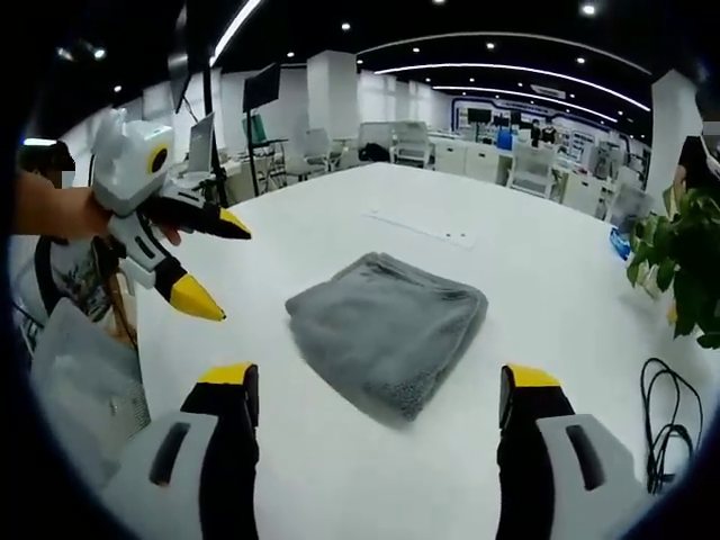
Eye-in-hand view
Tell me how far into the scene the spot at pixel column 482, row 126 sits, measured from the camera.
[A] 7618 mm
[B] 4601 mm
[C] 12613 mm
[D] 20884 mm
B
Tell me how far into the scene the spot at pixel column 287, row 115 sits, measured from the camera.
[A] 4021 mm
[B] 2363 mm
A
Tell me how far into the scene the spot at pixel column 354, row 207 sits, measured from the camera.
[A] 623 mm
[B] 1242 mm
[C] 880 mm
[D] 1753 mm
A
